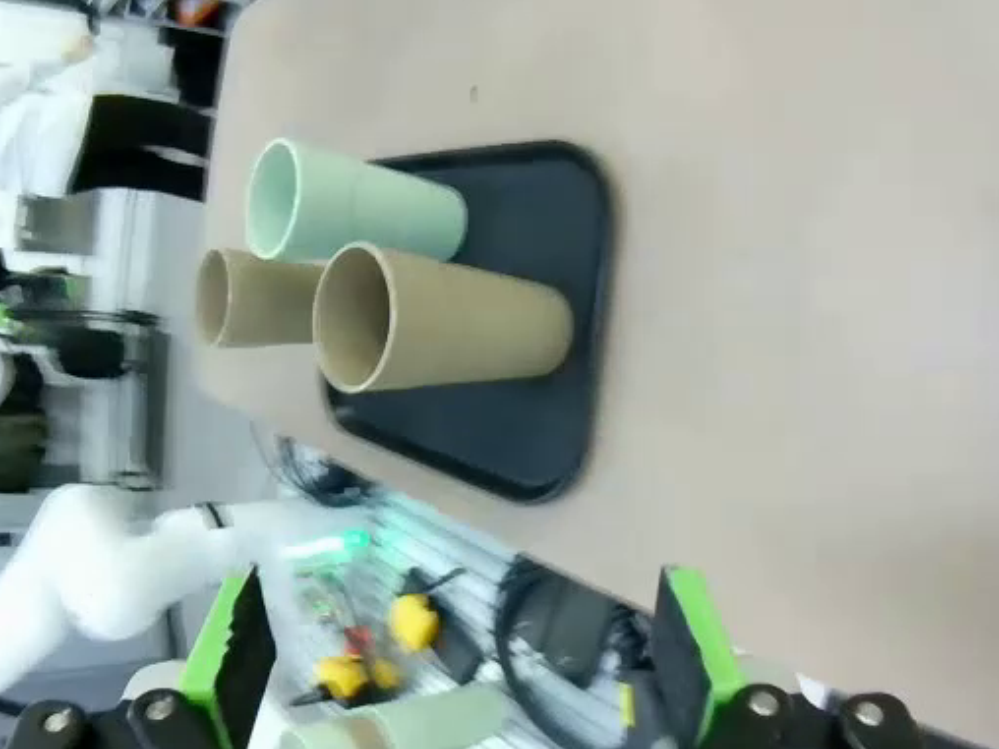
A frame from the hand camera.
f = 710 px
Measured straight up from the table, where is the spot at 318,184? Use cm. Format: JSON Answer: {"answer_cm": 14.7}
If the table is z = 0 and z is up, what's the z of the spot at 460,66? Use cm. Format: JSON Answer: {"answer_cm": 0.0}
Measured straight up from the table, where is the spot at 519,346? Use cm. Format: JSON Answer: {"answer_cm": 5.5}
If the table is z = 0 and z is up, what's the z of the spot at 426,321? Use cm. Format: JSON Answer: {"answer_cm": 13.8}
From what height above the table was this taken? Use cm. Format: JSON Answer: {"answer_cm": 38.2}
